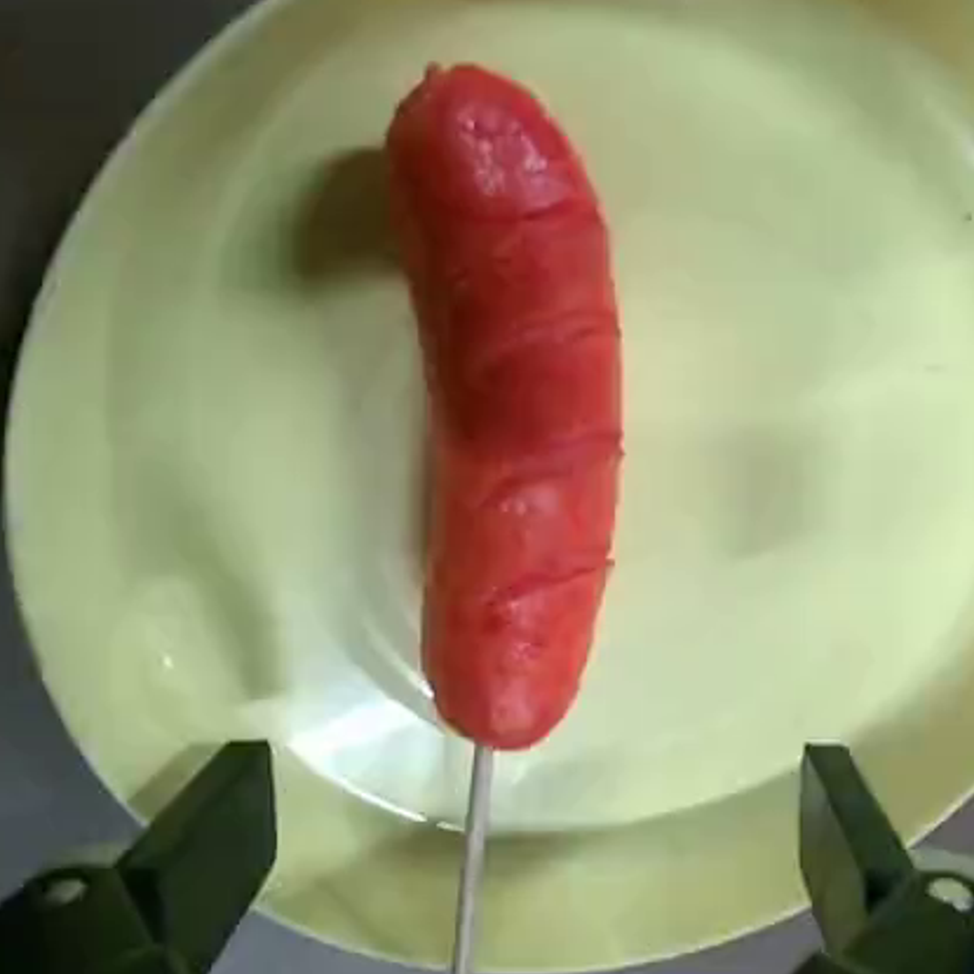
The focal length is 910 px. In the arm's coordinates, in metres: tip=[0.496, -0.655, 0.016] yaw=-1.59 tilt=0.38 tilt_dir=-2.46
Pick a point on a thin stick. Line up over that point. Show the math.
Thin stick: at (475, 878)
Going straight down, the gripper lands at: (525, 702)
Error right in the picture ≈ -0.014 m
Error up in the picture ≈ -0.019 m
Picture right, in the arm's axes = (cos(yaw), sin(yaw)) = (cos(-1.59), sin(-1.59)) = (-0.019, -1.000)
Picture up, in the arm's axes = (-sin(yaw), cos(yaw)) = (1.000, -0.019)
Move = error right × picture right + error up × picture up = -0.014 × (-0.019, -1.000) + (-0.019) × (1.000, -0.019) = (-0.019, 0.014) m
Target = tip + move = (0.496, -0.655) + (-0.019, 0.014) = (0.477, -0.641) m
Length of the move = √((-0.019)² + 0.014²) = 0.024 m
Lined up to begin with (within 0.02 m)? 0.024 ≥ 0.02, so no
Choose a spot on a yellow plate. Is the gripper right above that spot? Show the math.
Yellow plate: at (822, 409)
Going straight down, the gripper lands at: (525, 702)
Error right in the picture ≈ 0.055 m
Error up in the picture ≈ 0.053 m
Picture right, in the arm's axes = (cos(yaw), sin(yaw)) = (cos(-1.59), sin(-1.59)) = (-0.019, -1.000)
Picture up, in the arm's axes = (-sin(yaw), cos(yaw)) = (1.000, -0.019)
Move = error right × picture right + error up × picture up = 0.055 × (-0.019, -1.000) + 0.053 × (1.000, -0.019) = (0.052, -0.056) m
Target = tip + move = (0.496, -0.655) + (0.052, -0.056) = (0.548, -0.711) m
Length of the move = √(0.052² + (-0.056)²) = 0.076 m
Lined up (within 0.02 m)? 0.076 ≥ 0.02, so no
